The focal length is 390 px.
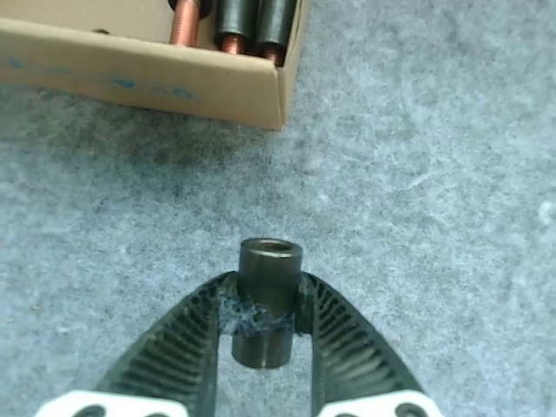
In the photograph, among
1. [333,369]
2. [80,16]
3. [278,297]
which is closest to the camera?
[333,369]

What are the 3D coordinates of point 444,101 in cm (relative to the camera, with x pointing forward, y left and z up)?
(17.2, -6.8, 4.7)

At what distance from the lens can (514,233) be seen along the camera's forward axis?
0.163 metres

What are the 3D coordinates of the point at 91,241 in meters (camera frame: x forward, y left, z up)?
(0.169, 0.084, -0.014)

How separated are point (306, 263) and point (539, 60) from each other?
13.7 centimetres

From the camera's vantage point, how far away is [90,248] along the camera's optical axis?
0.552 ft

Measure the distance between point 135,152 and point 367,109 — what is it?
105mm

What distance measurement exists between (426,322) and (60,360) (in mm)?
150

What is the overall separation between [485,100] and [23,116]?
8.14 inches

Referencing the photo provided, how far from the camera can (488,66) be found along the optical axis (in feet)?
0.571

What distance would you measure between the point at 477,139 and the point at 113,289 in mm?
168

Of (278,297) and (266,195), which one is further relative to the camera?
(266,195)

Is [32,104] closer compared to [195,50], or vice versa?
[195,50]

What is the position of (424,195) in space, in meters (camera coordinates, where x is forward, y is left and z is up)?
(0.166, -0.058, 0.005)

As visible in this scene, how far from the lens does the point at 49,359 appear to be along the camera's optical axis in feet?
0.531

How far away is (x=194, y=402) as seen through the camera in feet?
0.248

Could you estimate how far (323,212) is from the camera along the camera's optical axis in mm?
167

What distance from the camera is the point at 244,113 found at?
16.1 cm

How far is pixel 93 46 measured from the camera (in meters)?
0.128

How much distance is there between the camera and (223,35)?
6.49 inches

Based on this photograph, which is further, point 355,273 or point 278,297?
point 355,273

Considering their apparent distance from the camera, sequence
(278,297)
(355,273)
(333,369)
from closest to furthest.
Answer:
1. (333,369)
2. (278,297)
3. (355,273)

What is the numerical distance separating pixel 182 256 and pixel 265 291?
0.229 feet
